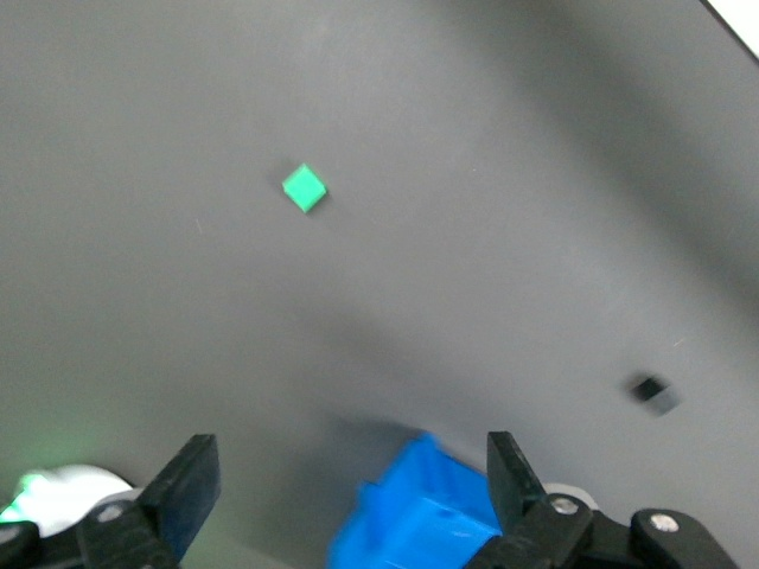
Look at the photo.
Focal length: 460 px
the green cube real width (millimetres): 44
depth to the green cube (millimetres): 539
